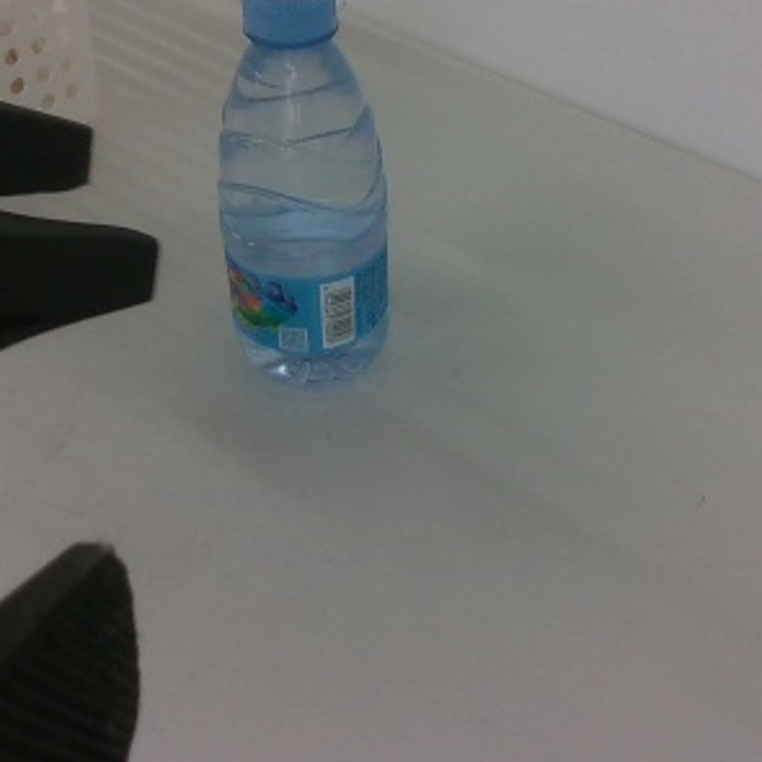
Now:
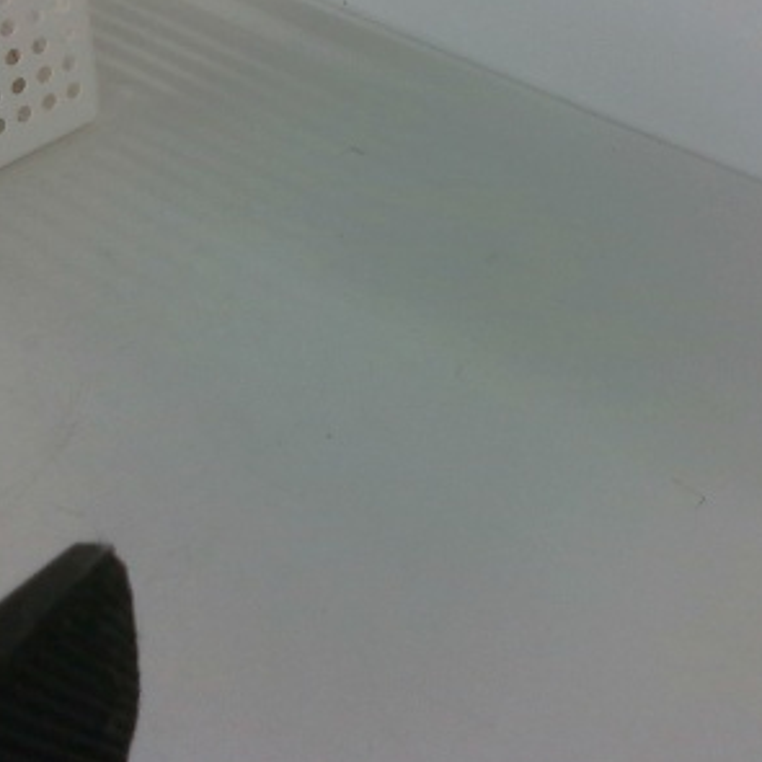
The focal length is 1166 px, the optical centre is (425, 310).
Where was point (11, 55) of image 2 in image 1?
[10, 55]
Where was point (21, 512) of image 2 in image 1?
[20, 513]
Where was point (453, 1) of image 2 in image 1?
[452, 1]
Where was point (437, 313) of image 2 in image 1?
[437, 314]
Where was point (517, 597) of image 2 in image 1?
[518, 598]
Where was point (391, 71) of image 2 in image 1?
[390, 71]
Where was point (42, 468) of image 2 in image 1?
[41, 469]
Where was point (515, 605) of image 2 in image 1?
[515, 606]
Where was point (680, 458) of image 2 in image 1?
[681, 458]
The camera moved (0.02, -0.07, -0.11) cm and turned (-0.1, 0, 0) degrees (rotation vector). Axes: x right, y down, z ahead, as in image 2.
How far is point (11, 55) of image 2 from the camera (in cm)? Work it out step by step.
In image 1: (10, 55)
Lens distortion: small
Corrected for the turn = (10, 55) rotated by (0.1, 0, 0) degrees = (10, 53)
Parallax in y = 53 - 55 = -2 px, too small to triangulate
Depth by eye ~ 57.5 cm
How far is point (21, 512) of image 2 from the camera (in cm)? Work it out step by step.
In image 1: (20, 513)
Lens distortion: small
Corrected for the turn = (20, 513) rotated by (0.1, 0, 0) degrees = (20, 511)
Parallax in x = 20 - 21 = -1 px, too small to triangulate
Depth by eye ~ 43.8 cm
